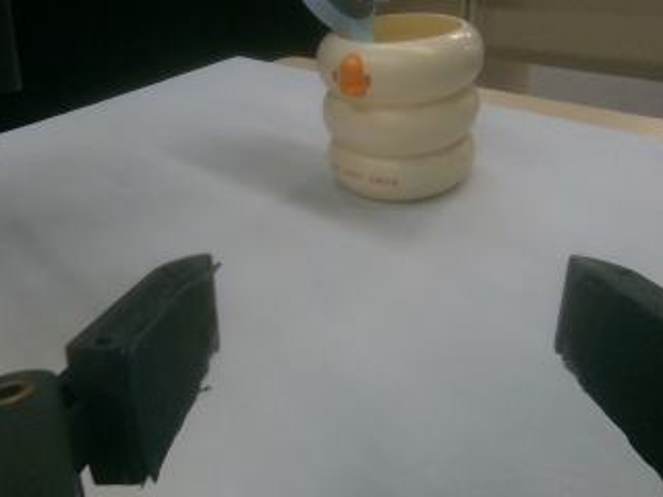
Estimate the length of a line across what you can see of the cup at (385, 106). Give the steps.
Actual size: about 9.5 cm
Opposite edges: (324, 106), (477, 106)
Size in the image = 477 - 324 = 153 px
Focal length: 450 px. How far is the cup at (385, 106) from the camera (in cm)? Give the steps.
Depth = focal length * actual size / size in the image = 450 * 9.5 / 153 = 27.9 cm
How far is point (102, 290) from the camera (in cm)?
24.9
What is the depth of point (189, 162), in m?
0.369
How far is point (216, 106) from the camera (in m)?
0.468
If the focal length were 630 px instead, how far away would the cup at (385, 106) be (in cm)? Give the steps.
Depth = focal length * actual size / size in the image = 630 * 9.5 / 153 = 39.1 cm
